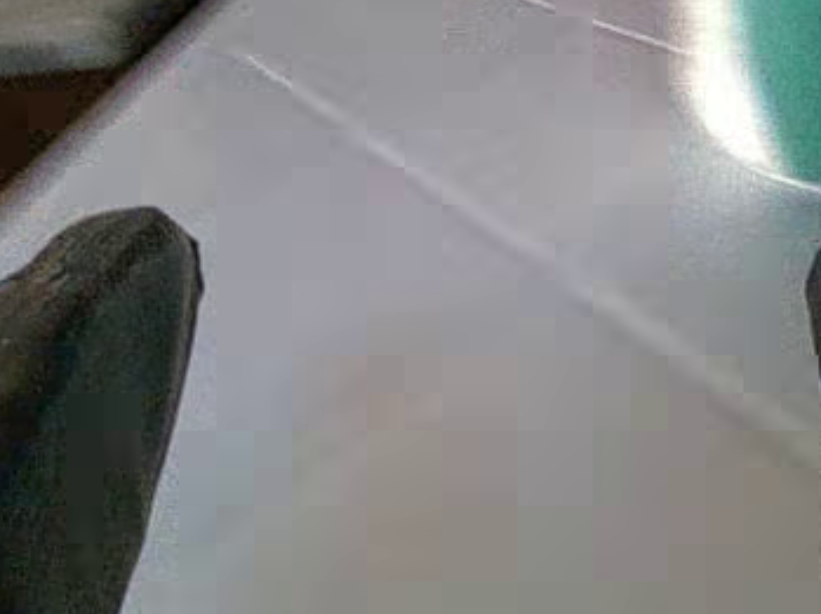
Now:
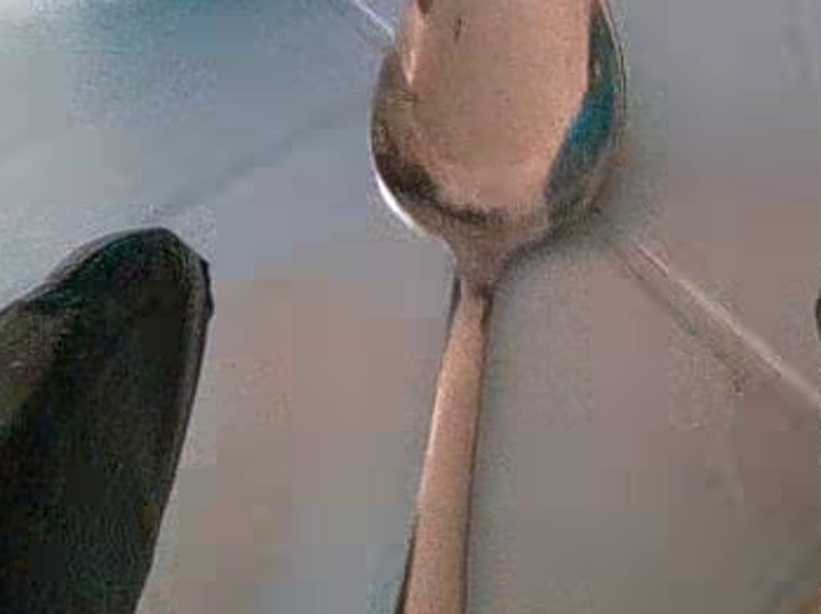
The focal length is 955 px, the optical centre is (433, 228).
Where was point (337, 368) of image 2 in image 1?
out of view
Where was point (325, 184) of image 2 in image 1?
out of view
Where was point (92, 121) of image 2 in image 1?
out of view
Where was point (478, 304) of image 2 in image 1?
out of view
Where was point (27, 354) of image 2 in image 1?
on the gripper
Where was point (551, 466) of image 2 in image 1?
out of view
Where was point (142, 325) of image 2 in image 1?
on the gripper
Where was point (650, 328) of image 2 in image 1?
out of view
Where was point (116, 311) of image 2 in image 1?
on the gripper
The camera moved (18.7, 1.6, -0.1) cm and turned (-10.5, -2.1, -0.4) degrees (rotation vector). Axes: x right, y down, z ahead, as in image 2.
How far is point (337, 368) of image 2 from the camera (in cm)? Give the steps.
Match in image 1: out of view, so can't triangulate
Depth ~ 12.7 cm
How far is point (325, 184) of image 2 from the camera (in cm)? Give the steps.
Match in image 1: out of view, so can't triangulate
Depth ~ 15.6 cm
